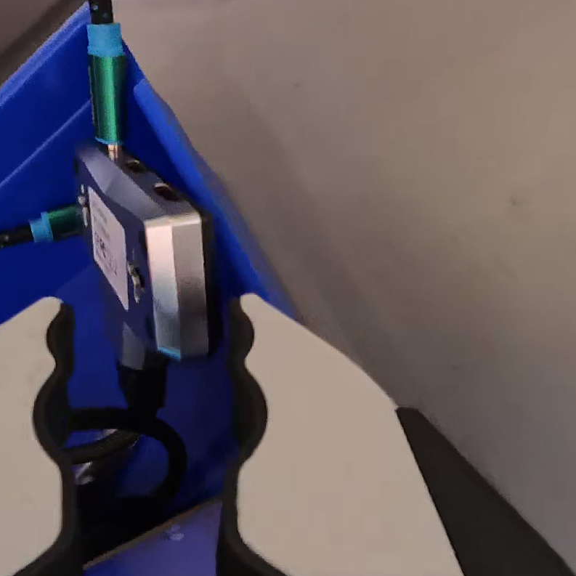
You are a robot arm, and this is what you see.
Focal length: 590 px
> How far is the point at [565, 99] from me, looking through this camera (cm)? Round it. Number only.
24
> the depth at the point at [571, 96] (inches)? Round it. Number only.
9
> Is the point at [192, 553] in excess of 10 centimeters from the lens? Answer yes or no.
Yes.
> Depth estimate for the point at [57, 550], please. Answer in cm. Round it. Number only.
6
